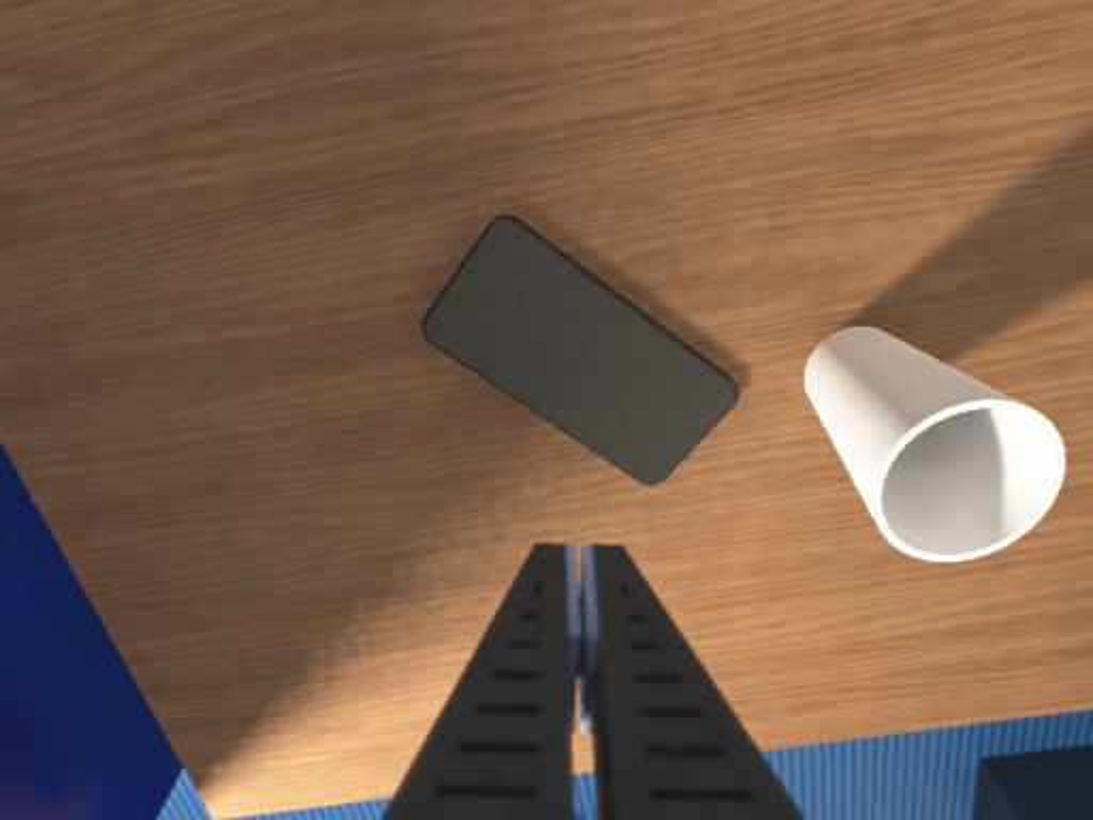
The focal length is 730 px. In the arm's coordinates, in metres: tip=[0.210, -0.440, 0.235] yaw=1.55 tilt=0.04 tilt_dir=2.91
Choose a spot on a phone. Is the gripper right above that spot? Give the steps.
Phone: at (577, 353)
Spot straight below the gripper: (551, 217)
Offset right in the image ≈ 0.014 m
Offset up in the image ≈ -0.066 m
Image right, in the arm's axes = (cos(yaw), sin(yaw)) = (cos(1.55), sin(1.55)) = (0.021, 1.000)
Image up, in the arm's axes = (-sin(yaw), cos(yaw)) = (-1.000, 0.021)
Move = offset right × image right + offset up × image up = 0.014 × (0.021, 1.000) + (-0.066) × (-1.000, 0.021) = (0.066, 0.013) m
Goal = tip + move = (0.210, -0.440) + (0.066, 0.013) = (0.276, -0.427) m
Distance to move = √(0.066² + 0.013²) = 0.067 m
Lined up (within 0.02 m)? 0.067 ≥ 0.02, so no
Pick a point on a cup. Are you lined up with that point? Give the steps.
Cup: at (946, 466)
Spot straight below the gripper: (551, 217)
Offset right in the image ≈ 0.179 m
Offset up in the image ≈ -0.094 m
Image right, in the arm's axes = (cos(yaw), sin(yaw)) = (cos(1.55), sin(1.55)) = (0.021, 1.000)
Image up, in the arm's axes = (-sin(yaw), cos(yaw)) = (-1.000, 0.021)
Move = offset right × image right + offset up × image up = 0.179 × (0.021, 1.000) + (-0.094) × (-1.000, 0.021) = (0.098, 0.177) m
Goal = tip + move = (0.210, -0.440) + (0.098, 0.177) = (0.308, -0.263) m
Distance to move = √(0.098² + 0.177²) = 0.202 m
Lined up (within 0.02 m)? 0.202 ≥ 0.02, so no
